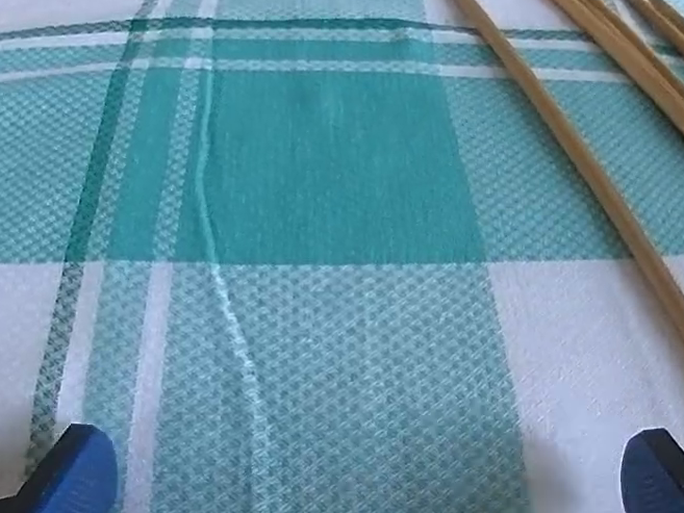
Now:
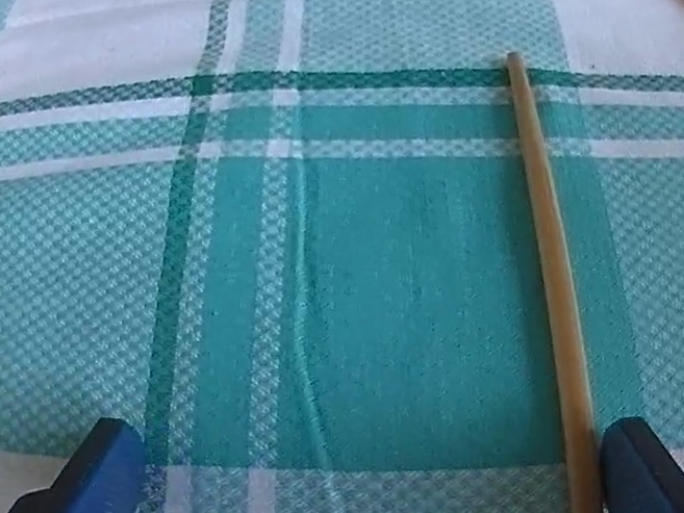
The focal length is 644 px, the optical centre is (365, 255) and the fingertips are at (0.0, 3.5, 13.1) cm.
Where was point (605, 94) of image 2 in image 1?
[453, 37]
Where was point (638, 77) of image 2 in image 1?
[484, 28]
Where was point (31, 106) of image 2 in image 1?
[0, 38]
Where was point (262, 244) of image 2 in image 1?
[176, 120]
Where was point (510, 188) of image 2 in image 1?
[372, 90]
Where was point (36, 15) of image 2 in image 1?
out of view
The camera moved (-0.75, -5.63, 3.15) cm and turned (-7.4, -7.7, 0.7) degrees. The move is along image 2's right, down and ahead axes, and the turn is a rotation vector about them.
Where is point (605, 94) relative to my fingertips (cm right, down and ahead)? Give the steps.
In image 1: (453, 37)
Lens distortion: large, but it has little effect on this depth
Without the rotation = (453, 37) rotated by (7.4, 7.7, -0.7) degrees = (548, -70)
Parallax in y = -70 - 94 = -164 px
Pixels from centre = -70 - 255 = -325 px
Depth = (focal length · move down - pixels from centre · move ahead) / parallax = (644 · (-5.63) - (-325) · 3.15) / (-164) = (-3625.72 - (-1023.75)) / (-164) = -2601.97 / (-164) = 15.9 cm
Right of the camera ≈ 6.4 cm
Down from the camera ≈ -4.3 cm
Offset = (right, down, depth) - fingertips = (6.4, -4.3, 15.9) - (0.0, 3.5, 13.1) = (6.4, -7.8, 2.8) cm
Would closing now pinch that exact spot? no
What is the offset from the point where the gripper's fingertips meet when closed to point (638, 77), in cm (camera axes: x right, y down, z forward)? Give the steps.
In image 1: (484, 28)
Lens distortion: large, but it has little effect on this depth
Without the rotation = (484, 28) rotated by (7.4, 7.7, -0.7) degrees = (583, -83)
Parallax in y = -83 - 77 = -160 px
Pixels from centre = -83 - 255 = -338 px
Depth = (focal length · move down - pixels from centre · move ahead) / parallax = (644 · (-5.63) - (-338) · 3.15) / (-160) = (-3625.72 - (-1064.7)) / (-160) = -2561.02 / (-160) = 16.0 cm
Right of the camera ≈ 7.5 cm
Down from the camera ≈ -4.9 cm
Offset = (right, down, depth) - fingertips = (7.5, -4.9, 16.0) - (0.0, 3.5, 13.1) = (7.5, -8.4, 2.9) cm
Would closing now pinch that exact spot? no
